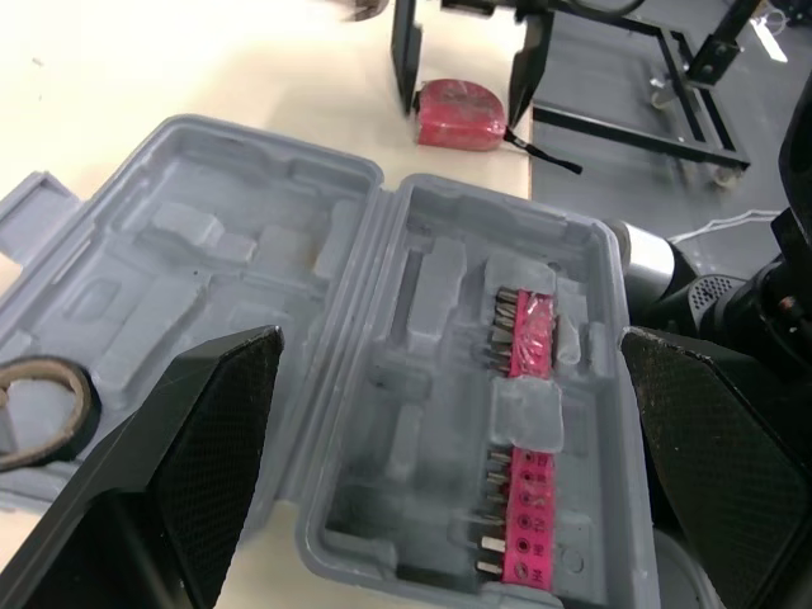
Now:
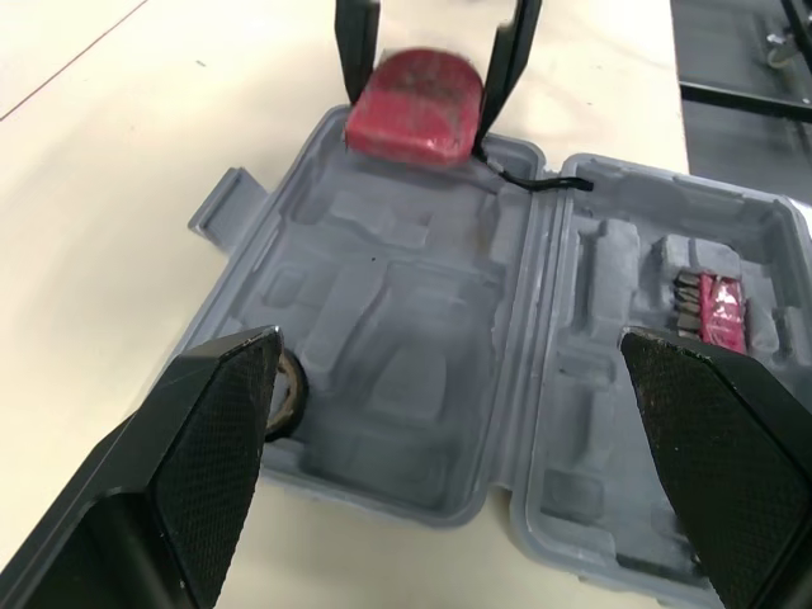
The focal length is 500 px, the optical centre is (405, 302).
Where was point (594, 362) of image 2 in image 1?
[412, 376]
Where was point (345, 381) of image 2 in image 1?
[142, 399]
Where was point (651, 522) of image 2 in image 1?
[444, 533]
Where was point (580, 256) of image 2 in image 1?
[407, 272]
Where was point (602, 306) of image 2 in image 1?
[419, 321]
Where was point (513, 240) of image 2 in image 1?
[340, 255]
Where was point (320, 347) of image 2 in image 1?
[116, 363]
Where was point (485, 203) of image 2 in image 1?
[320, 218]
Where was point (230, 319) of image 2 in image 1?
[18, 333]
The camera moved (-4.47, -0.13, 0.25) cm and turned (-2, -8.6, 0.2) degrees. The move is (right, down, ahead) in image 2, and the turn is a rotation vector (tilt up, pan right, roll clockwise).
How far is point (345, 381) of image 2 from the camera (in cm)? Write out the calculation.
Match in image 1: (142, 399)
Lens distortion: small
Corrected for the turn = (142, 399) rotated by (2, 8.6, -0.2) degrees = (233, 376)
Parallax in x = 233 - 345 = -112 px
Pixels from centre = 233 - 405 = -172 px
Depth = (focal length · move right - pixels from centre · move ahead) / parallax = (500 · (-4.47) - (-172) · 0.25) / (-112) = (-2235 - (-43)) / (-112) = -2192 / (-112) = 19.6 cm
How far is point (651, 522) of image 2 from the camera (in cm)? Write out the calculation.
Match in image 1: (444, 533)
Lens distortion: small
Corrected for the turn = (444, 533) rotated by (2, 8.6, -0.2) degrees = (521, 517)
Parallax in x = 521 - 651 = -130 px
Pixels from centre = 521 - 405 = 116 px
Depth = (focal length · move right - pixels from centre · move ahead) / parallax = (500 · (-4.47) - 116 · 0.25) / (-130) = (-2235 - 29) / (-130) = -2264 / (-130) = 17.4 cm
